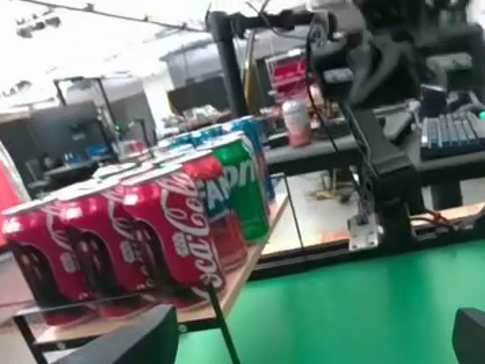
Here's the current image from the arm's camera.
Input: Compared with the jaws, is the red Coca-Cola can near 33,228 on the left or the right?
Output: Left
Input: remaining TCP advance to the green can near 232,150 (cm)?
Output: Approximately 39.7 centimetres
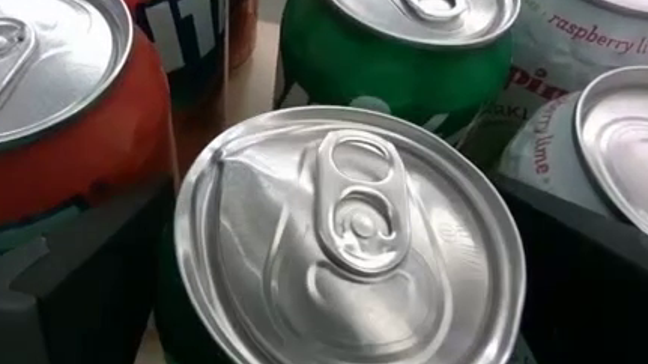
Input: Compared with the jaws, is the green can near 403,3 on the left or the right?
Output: Right
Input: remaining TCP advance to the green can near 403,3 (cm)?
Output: Approximately 2.5 centimetres
